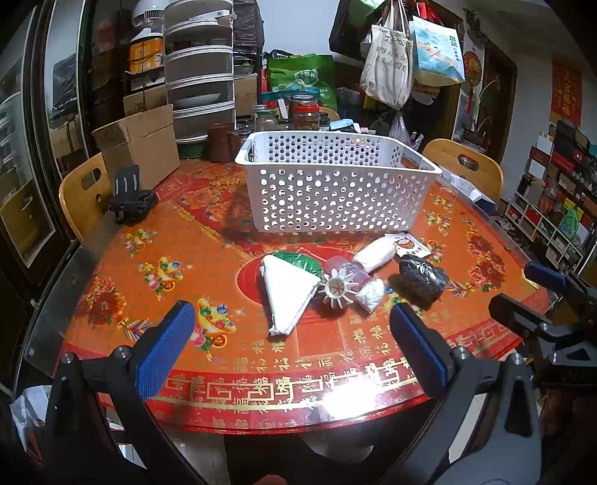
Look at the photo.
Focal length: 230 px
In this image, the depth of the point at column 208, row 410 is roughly 157 mm.
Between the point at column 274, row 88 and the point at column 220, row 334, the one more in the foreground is the point at column 220, row 334.
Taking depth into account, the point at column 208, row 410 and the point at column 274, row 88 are 1260 mm apart.
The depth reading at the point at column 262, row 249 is 339 mm.
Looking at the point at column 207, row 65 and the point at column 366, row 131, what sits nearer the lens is the point at column 207, row 65.
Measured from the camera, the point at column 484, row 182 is 619 mm away.
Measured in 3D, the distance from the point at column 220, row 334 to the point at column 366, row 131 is 900 mm.
